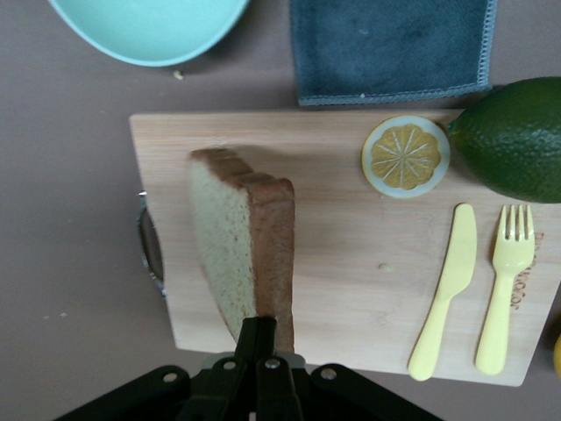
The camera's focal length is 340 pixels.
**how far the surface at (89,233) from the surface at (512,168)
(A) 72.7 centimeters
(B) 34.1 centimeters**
(B)

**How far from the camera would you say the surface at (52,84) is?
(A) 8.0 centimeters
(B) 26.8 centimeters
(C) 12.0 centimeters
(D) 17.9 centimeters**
(B)

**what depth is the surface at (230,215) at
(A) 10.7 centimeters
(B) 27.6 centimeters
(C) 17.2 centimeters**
(C)

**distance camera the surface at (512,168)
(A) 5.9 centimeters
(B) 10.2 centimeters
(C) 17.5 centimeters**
(C)

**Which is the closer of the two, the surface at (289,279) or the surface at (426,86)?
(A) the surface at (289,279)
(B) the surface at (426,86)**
(A)

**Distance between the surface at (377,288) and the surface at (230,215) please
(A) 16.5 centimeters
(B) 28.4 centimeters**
(A)

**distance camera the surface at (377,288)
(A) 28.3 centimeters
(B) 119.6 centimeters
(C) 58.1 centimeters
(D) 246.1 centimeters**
(A)

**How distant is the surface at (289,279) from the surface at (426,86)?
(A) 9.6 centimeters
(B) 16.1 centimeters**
(B)

